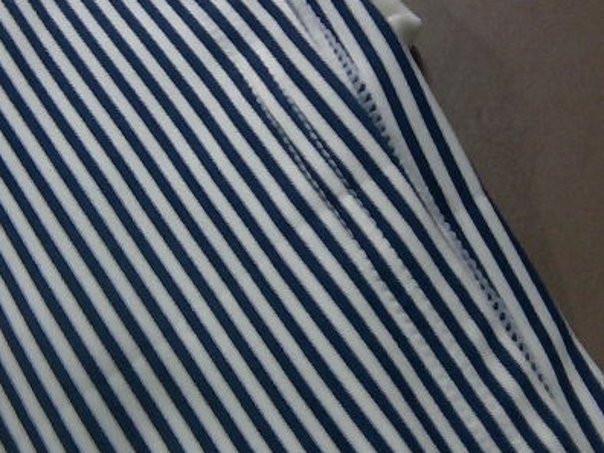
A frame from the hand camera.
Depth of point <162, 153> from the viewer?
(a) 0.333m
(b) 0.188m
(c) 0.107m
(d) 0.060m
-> (b)
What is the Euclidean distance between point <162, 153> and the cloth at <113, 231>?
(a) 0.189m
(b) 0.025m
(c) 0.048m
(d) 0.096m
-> (b)
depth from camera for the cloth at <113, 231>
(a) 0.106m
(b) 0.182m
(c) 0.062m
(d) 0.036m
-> (b)
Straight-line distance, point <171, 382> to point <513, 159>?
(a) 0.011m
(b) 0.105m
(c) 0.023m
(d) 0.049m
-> (b)
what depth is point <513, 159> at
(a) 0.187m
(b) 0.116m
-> (a)
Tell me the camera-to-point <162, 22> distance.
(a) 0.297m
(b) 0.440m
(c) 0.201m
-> (c)
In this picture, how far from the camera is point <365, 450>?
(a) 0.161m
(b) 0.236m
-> (a)
